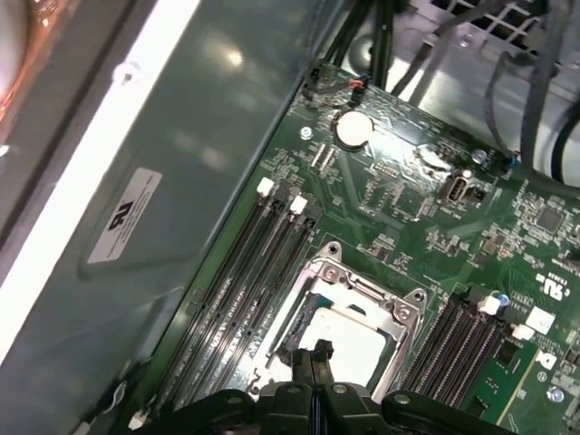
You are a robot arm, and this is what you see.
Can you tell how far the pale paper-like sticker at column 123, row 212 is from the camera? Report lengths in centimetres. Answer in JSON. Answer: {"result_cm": 10.1}
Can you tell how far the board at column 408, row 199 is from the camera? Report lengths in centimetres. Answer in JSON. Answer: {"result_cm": 20.9}
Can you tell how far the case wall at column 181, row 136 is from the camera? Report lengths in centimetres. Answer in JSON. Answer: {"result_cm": 11.1}
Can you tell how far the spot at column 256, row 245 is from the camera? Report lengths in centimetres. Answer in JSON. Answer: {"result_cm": 21.0}
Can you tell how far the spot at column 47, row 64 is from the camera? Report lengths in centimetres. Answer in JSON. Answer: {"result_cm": 6.2}
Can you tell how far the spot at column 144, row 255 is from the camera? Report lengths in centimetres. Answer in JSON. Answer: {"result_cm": 13.2}
